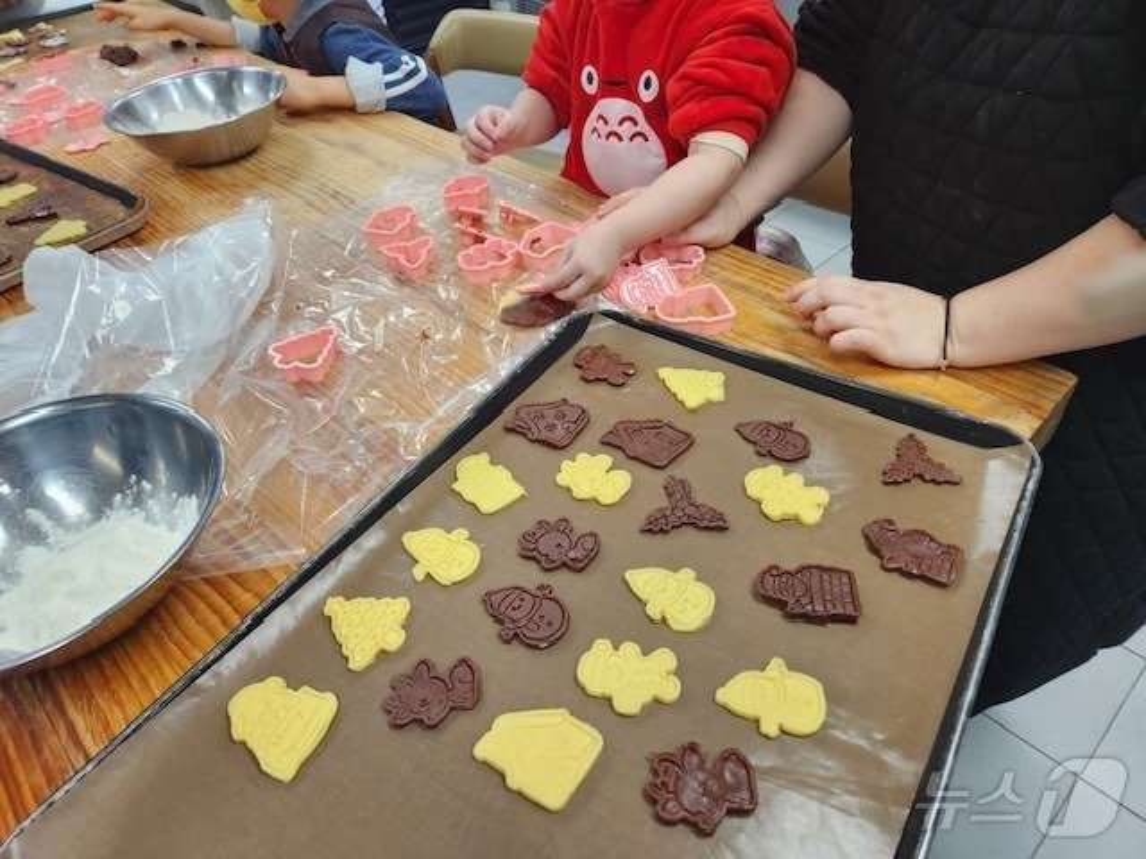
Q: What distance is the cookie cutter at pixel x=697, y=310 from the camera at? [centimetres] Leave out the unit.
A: 78.7
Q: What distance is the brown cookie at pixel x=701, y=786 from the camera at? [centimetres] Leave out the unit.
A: 50.1
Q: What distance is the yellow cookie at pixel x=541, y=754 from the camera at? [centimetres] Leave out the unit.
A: 51.6
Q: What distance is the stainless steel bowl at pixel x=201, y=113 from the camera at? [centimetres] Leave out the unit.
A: 114.6
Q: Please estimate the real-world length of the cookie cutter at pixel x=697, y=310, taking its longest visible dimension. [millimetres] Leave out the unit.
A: 65
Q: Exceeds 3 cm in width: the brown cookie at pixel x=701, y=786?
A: Yes
